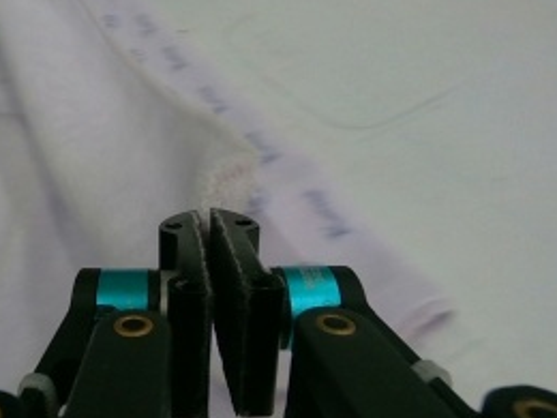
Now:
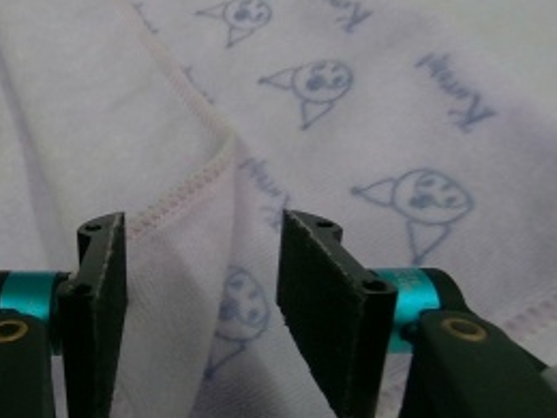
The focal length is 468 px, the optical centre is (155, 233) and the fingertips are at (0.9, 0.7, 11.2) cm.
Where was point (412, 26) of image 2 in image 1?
[304, 167]
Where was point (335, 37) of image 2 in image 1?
[257, 168]
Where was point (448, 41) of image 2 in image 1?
[326, 182]
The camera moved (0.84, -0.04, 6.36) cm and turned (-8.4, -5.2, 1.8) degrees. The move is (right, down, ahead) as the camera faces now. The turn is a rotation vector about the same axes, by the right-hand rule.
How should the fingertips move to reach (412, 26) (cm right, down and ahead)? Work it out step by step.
In image 1: (304, 167)
Lens distortion: small
Without the rotation = (304, 167) rotated by (8.4, 5.2, -1.8) degrees = (355, 86)
Parallax in y = 86 - 26 = 60 px
Pixels from centre = 86 - 233 = -147 px
Depth = (focal length · move down - pixels from centre · move ahead) / parallax = (468 · (-0.04) - (-147) · 6.36) / 60 = (-18.72 - (-934.92)) / 60 = 916.2 / 60 = 15.3 cm
Right of the camera = (x - centre x) · depth / focal length = (412 - 155) · 15.3 / 468 = 8.4 cm
Down from the camera = (y - centre y) · depth / focal length = (26 - 233) · 15.3 / 468 = -6.8 cm
From the fingertips = (right, down, depth) - fingertips = (8.4, -6.8, 15.3) - (0.9, 0.7, 11.2) = (7.5, -7.5, 4.1) cm
If I closed now, would that point be between the fingertips? no
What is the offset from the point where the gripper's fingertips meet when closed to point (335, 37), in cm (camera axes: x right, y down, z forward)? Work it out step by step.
In image 1: (257, 168)
Lens distortion: small
Without the rotation = (257, 168) rotated by (8.4, 5.2, -1.8) degrees = (303, 89)
Parallax in y = 89 - 37 = 52 px
Pixels from centre = 89 - 233 = -144 px
Depth = (focal length · move down - pixels from centre · move ahead) / parallax = (468 · (-0.04) - (-144) · 6.36) / 52 = (-18.72 - (-915.84)) / 52 = 897.12 / 52 = 17.3 cm
Right of the camera = (x - centre x) · depth / focal length = (335 - 155) · 17.3 / 468 = 6.7 cm
Down from the camera = (y - centre y) · depth / focal length = (37 - 233) · 17.3 / 468 = -7.2 cm
From the fingertips = (right, down, depth) - fingertips = (6.7, -7.2, 17.3) - (0.9, 0.7, 11.2) = (5.8, -7.9, 6.1) cm
If I closed now, would that point be between the fingertips? no
